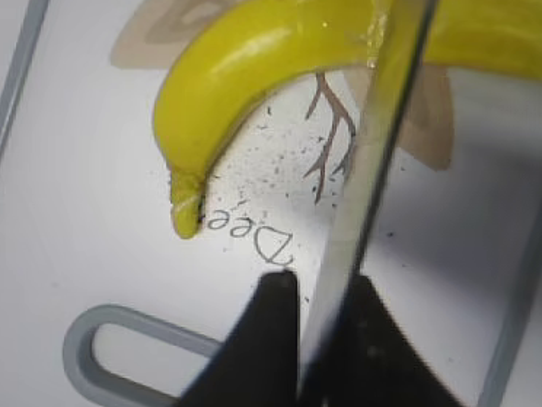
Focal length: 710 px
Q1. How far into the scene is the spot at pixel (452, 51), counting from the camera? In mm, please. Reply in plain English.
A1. The spot at pixel (452, 51) sits 240 mm from the camera.

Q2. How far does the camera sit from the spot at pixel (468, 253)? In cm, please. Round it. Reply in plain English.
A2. The camera is separated from the spot at pixel (468, 253) by 27 cm.

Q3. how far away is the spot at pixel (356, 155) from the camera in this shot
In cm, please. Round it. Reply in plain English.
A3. From where the picture was taken, the spot at pixel (356, 155) is about 25 cm away.

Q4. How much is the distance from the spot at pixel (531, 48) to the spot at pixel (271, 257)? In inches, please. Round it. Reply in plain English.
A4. The Euclidean distance from the spot at pixel (531, 48) to the spot at pixel (271, 257) measures 5 in.

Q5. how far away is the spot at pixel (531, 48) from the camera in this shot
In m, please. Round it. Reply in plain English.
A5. From the viewpoint of this photo, the spot at pixel (531, 48) is 0.23 m away.

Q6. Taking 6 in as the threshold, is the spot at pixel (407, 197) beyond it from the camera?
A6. yep

